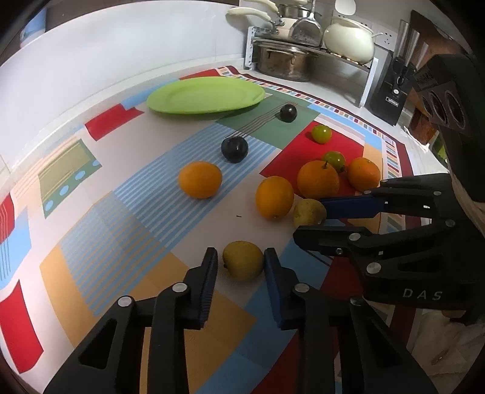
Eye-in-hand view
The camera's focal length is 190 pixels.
> So how far is the green plate @ (204,95) from the small round brown-speckled fruit @ (243,257)?
32.4 cm
> Does the small orange @ (201,178) fit in 8 cm of space side to side?
Yes
> Pick the nearer of the green plate and the small round brown-speckled fruit @ (243,257).
The small round brown-speckled fruit
